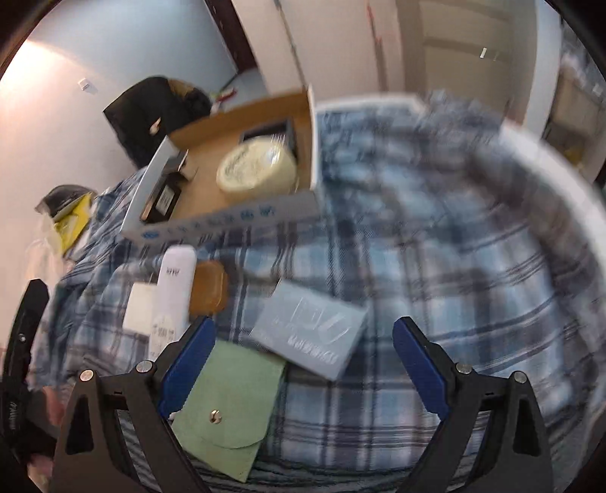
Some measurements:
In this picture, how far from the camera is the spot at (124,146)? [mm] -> 1032 mm
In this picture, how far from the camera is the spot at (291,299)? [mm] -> 151 mm
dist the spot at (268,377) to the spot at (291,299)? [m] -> 0.055 m
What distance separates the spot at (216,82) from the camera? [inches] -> 103.4 in
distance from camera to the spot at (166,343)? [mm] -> 148 mm
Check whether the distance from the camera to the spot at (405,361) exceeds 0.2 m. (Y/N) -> N
